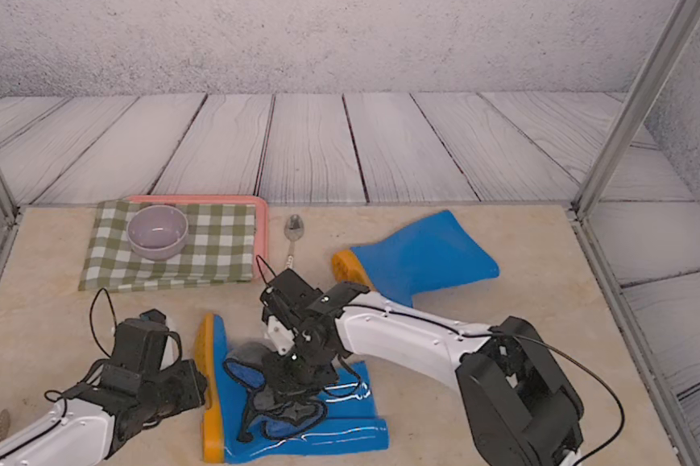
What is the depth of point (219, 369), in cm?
92.7
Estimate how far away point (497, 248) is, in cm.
116.7
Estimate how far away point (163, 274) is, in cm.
110.8
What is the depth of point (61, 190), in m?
1.248
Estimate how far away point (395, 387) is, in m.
0.975
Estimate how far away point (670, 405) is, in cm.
100.3
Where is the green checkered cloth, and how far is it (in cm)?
(219, 248), 116.0 cm
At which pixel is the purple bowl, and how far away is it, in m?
(158, 232), 1.139 m
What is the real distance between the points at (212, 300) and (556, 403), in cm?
63.3
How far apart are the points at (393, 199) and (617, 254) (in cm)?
44.2
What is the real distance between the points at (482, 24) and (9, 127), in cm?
84.5
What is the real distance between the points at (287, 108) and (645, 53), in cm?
60.3
